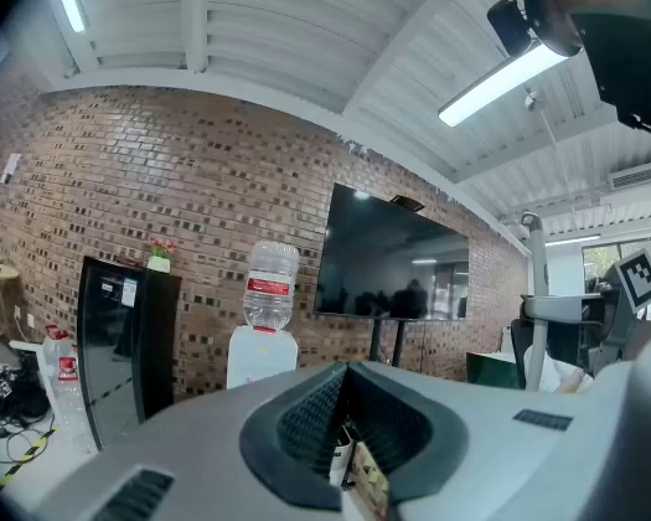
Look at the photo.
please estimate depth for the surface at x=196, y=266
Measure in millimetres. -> The surface at x=196, y=266 sits about 1107 mm away.
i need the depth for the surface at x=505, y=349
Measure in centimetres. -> 239.0 cm from the camera.
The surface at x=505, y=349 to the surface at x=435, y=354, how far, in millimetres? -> Close to 2345 mm.
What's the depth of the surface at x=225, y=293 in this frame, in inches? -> Maybe 45.4 in.
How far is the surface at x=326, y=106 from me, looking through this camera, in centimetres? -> Somewhere near 164.3 cm.
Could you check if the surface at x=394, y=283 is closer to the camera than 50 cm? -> no
